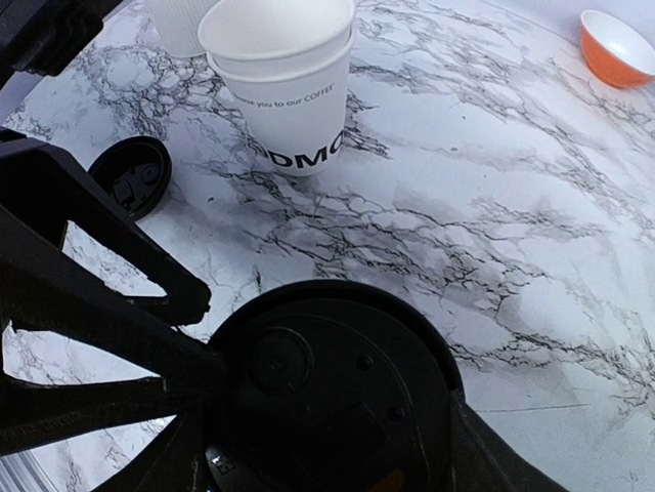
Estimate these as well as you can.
Question: Camera-to-spot at pixel column 419, row 192 range?
(1) 25.5cm
(2) 79.0cm
(3) 139.0cm
(4) 44.9cm
Answer: (1)

Question: Camera-to-spot at pixel column 405, row 274 range?
(1) 97.4cm
(2) 47.4cm
(3) 23.1cm
Answer: (3)

Question: Camera-to-spot at pixel column 407, row 280 range?
(1) 39.9cm
(2) 22.9cm
Answer: (2)

Question: Camera-to-spot at pixel column 149, row 227 range?
(1) 26.5cm
(2) 13.7cm
Answer: (1)

Question: Camera-to-spot at pixel column 264, row 241 range?
(1) 57.1cm
(2) 25.0cm
(3) 37.8cm
(4) 86.2cm
Answer: (2)

Question: Camera-to-spot at pixel column 277, row 138 range?
(1) 22.1cm
(2) 41.1cm
Answer: (1)

